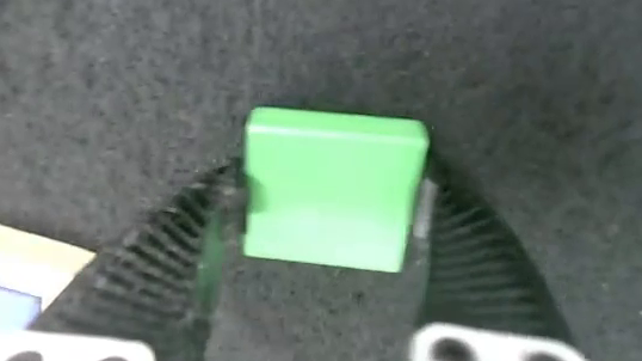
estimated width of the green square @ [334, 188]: 36mm
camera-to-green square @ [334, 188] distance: 113mm
